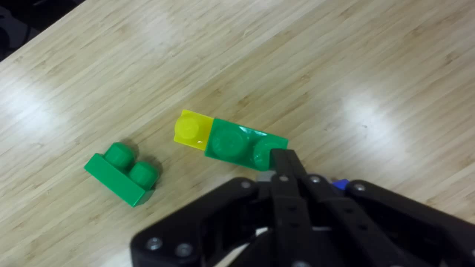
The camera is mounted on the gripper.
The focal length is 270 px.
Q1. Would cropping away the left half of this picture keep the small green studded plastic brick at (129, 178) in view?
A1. No

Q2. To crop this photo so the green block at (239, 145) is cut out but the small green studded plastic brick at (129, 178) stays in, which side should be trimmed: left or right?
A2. Right

